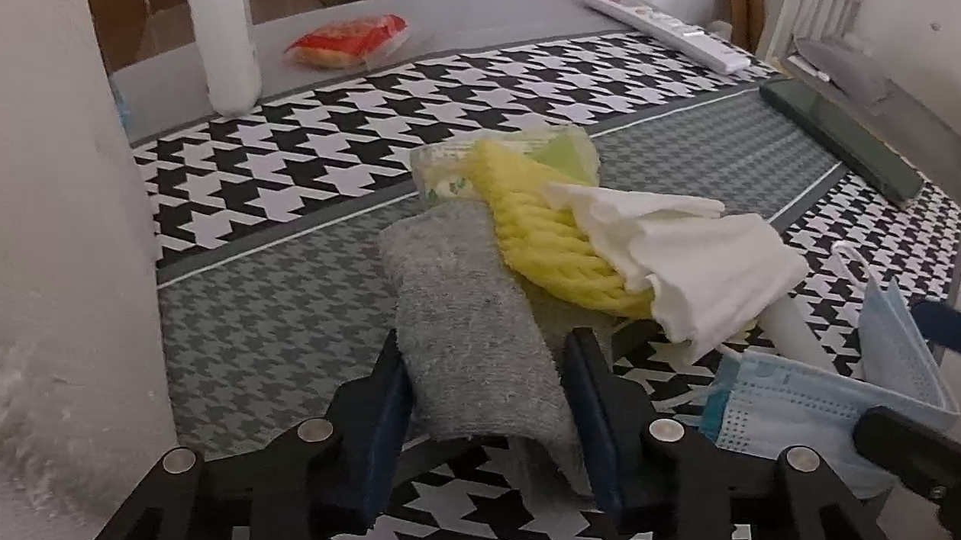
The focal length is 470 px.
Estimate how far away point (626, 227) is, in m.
0.12
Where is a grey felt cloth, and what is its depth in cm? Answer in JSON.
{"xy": [483, 372], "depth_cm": 9.5}
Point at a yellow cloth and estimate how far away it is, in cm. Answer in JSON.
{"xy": [543, 244], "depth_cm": 11.7}
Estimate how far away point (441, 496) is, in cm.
12.2
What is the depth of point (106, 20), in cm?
149.1
